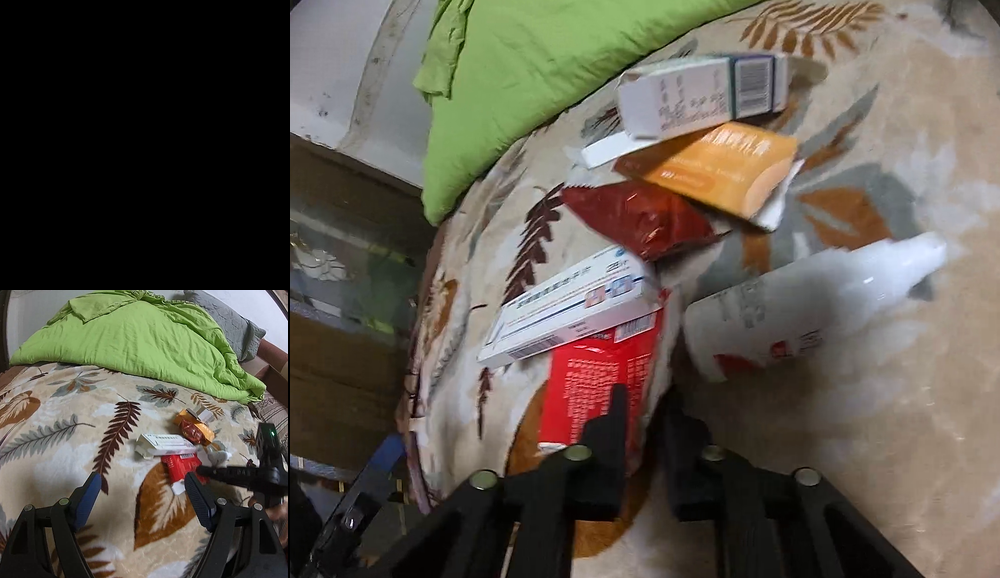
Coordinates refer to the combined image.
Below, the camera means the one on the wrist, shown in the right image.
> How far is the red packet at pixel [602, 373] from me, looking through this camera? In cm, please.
14.8 centimeters.
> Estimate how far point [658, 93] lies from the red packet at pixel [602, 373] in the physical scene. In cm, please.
13.3 centimeters.
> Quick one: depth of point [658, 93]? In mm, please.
112 millimeters.
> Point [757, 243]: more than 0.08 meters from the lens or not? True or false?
True.
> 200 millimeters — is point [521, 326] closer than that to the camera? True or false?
True.
